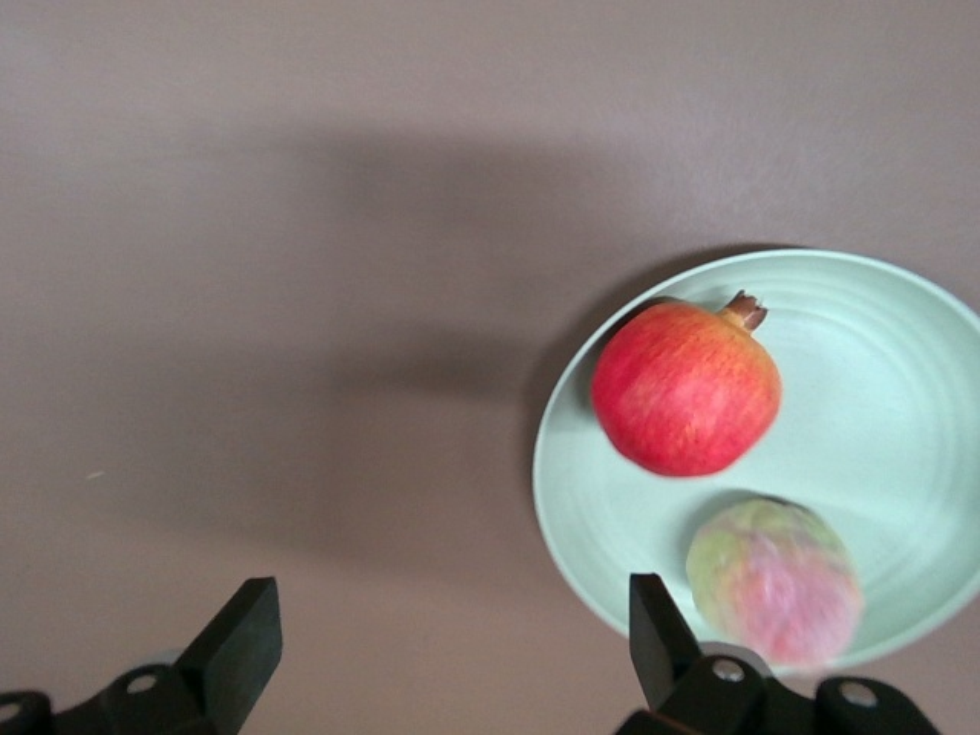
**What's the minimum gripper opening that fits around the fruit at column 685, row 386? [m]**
0.078 m

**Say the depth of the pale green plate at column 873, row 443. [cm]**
29.2 cm

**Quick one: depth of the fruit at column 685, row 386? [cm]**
23.8 cm

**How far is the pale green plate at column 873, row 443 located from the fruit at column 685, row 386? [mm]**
127 mm

